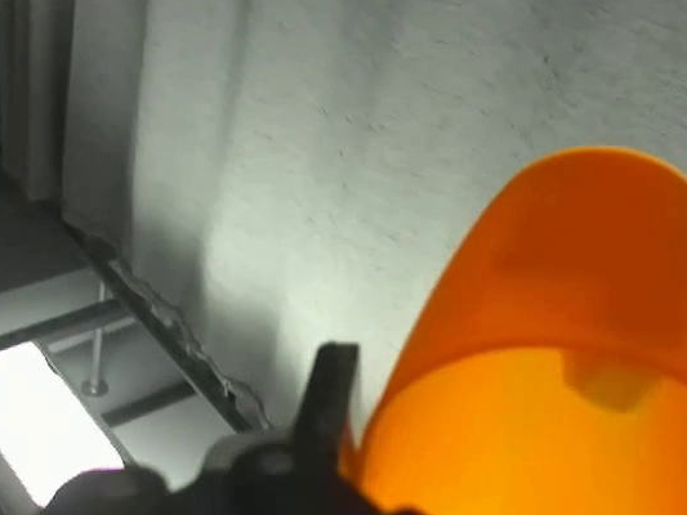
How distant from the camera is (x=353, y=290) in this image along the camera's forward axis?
174.1cm

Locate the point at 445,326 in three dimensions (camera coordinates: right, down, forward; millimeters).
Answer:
(17, 11, 156)

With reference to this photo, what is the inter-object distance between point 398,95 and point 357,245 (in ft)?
1.03

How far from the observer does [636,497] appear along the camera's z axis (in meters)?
0.18

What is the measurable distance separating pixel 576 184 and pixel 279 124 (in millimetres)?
1552

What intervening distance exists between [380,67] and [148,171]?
73.8cm

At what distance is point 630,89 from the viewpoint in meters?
1.14

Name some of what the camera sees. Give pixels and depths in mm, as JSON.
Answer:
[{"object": "orange cup", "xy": [572, 260], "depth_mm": 154}]

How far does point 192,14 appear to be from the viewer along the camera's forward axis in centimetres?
177.3

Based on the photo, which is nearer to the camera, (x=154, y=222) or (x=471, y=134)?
(x=471, y=134)

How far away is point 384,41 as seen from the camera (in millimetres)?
1487

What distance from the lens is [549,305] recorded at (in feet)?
0.48

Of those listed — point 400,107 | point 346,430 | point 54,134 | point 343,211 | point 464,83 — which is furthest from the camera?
point 54,134

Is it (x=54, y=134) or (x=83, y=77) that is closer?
(x=83, y=77)

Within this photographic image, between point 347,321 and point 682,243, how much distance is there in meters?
1.64

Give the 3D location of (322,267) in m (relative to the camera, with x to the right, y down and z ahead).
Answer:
(-0.038, 0.018, 1.779)

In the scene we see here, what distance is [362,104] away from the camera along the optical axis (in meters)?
1.58

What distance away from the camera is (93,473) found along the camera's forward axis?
114 millimetres
